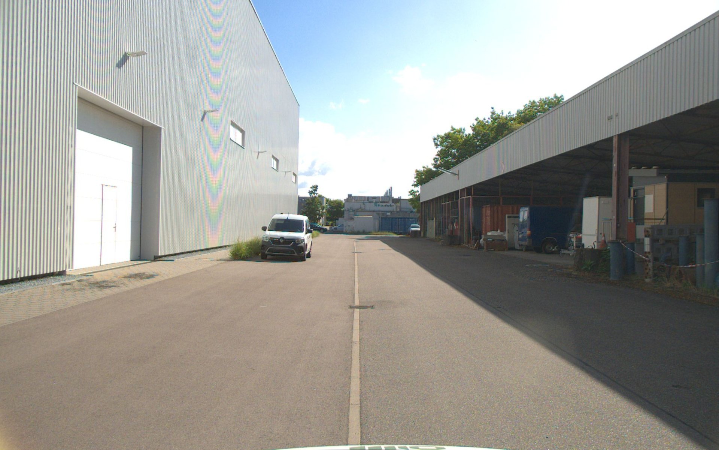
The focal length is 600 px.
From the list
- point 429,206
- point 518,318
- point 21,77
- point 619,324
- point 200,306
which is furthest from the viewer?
point 429,206

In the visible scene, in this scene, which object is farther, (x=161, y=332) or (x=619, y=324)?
(x=619, y=324)

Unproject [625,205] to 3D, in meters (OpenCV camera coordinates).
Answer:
(9.27, -0.53, 21.51)

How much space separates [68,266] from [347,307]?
7.13 metres

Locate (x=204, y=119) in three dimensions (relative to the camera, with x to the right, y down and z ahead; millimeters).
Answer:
(-7099, -4302, 26693)

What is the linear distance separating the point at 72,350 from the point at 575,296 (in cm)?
947

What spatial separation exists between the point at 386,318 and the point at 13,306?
19.8ft

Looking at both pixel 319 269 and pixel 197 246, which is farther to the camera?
pixel 197 246

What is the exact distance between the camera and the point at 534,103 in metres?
79.0

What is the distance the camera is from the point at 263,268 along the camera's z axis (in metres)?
19.9

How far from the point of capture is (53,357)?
6495 mm

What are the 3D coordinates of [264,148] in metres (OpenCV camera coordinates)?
(-7.39, -5.10, 44.35)

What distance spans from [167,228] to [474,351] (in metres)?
16.7

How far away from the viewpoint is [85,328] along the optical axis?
27.1 ft

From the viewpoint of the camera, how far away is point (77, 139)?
1603 cm

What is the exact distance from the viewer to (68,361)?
6.38 m

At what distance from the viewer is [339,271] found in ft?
66.5

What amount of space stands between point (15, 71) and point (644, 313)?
40.9 ft

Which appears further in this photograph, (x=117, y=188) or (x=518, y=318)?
(x=117, y=188)

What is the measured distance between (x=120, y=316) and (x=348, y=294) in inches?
225

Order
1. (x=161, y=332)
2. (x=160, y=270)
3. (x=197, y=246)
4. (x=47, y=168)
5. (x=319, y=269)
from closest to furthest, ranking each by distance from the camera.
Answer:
(x=161, y=332) < (x=47, y=168) < (x=160, y=270) < (x=319, y=269) < (x=197, y=246)

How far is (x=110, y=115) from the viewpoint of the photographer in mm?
18180

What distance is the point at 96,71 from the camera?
15657 millimetres
